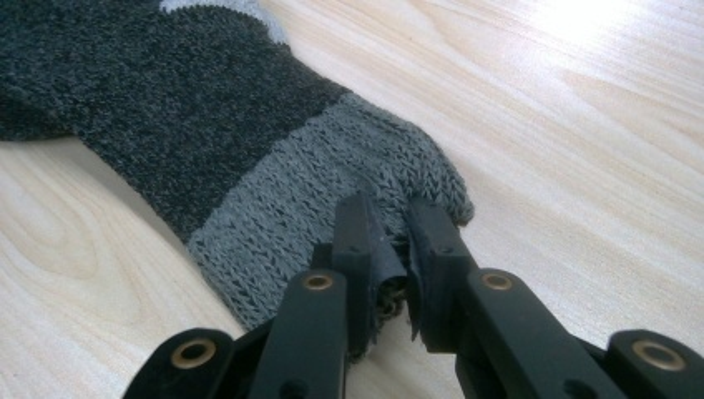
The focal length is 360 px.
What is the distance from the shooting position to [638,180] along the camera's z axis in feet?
0.468

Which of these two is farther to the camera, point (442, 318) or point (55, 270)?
point (55, 270)

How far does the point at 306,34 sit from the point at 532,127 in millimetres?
119

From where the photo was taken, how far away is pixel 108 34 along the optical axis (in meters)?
0.167

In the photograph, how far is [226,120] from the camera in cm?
13.6

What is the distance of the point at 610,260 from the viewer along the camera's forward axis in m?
0.132

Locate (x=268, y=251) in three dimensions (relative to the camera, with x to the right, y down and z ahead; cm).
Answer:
(-2.3, 1.4, 9.9)

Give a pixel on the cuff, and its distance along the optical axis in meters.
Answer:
(332,192), 0.108 meters

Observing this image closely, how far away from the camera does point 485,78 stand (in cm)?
16.8

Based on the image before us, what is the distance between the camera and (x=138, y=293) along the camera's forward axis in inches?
5.31

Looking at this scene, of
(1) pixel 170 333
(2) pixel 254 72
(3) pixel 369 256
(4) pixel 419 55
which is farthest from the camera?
(4) pixel 419 55

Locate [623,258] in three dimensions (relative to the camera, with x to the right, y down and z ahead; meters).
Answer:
(0.100, 0.022, 0.131)

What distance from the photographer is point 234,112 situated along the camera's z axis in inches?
5.45

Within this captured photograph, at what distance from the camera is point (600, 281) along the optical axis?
12.9 centimetres

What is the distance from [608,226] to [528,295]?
0.319 feet

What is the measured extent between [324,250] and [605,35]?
177 millimetres

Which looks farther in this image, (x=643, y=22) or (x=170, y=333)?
(x=643, y=22)

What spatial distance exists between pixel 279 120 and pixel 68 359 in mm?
114
